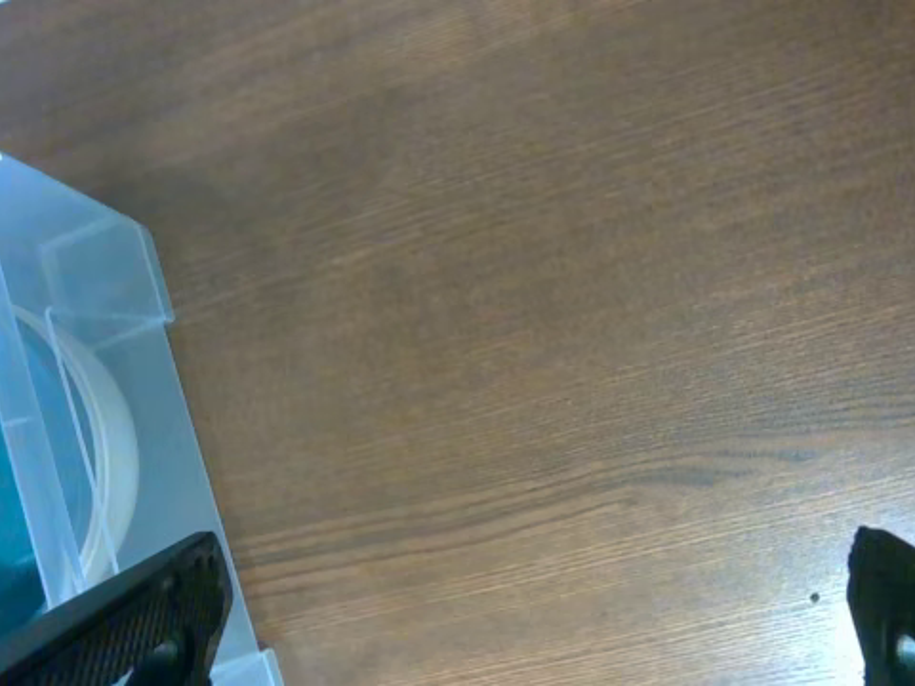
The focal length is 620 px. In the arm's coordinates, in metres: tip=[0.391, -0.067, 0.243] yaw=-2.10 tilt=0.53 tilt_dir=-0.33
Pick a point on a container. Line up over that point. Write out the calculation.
Container: pixel (40, 260)
Spot straight below the gripper: (578, 446)
Error right in the image ≈ -0.257 m
Error up in the image ≈ 0.092 m
Image right, in the arm's axes = (cos(yaw), sin(yaw)) = (cos(-2.10), sin(-2.10)) = (-0.505, -0.863)
Image up, in the arm's axes = (-sin(yaw), cos(yaw)) = (0.863, -0.505)
Move = error right × image right + error up × image up = -0.257 × (-0.505, -0.863) + 0.092 × (0.863, -0.505) = (0.209, 0.175) m
New position = tip + move = (0.391, -0.067) + (0.209, 0.175) = (0.600, 0.108) m
Length of the move = √(0.209² + 0.175²) = 0.273 m
Lined up to begin with (within 0.02 m)? 0.273 ≥ 0.02, so no
